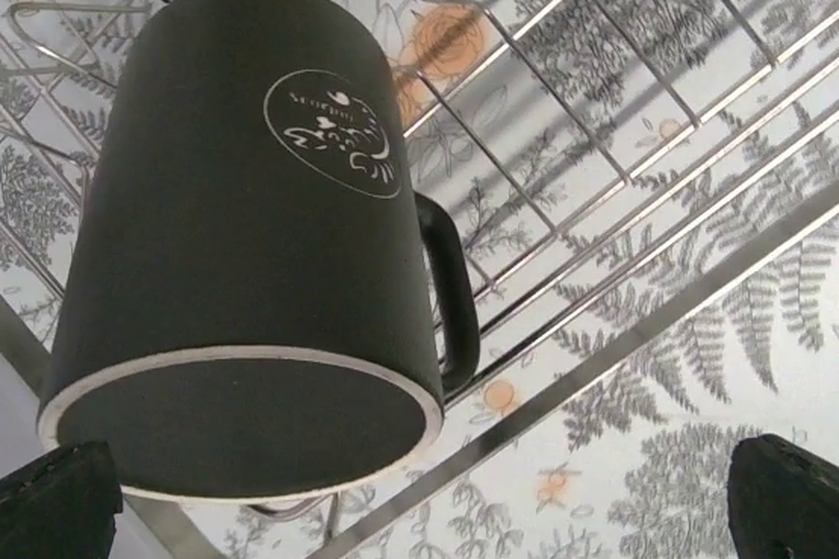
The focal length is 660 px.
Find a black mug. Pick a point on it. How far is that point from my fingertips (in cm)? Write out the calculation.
Where the fingertips would meet: pixel (418, 476), depth ≈ 9.5 cm
Black mug: pixel (247, 226), depth ≈ 12.3 cm
Forward = object depth - fingertip depth = 12.3 - 9.5 = 2.8 cm
Right of the fingertips ≈ -3.1 cm
Down from the fingertips ≈ -3.7 cm
Total distance = √(forward² + right² + down²) = √(2.8² + (-3.1)² + (-3.7)²) = 5.6 cm
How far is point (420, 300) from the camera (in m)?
0.143
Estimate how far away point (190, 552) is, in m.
0.184
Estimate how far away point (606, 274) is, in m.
0.258
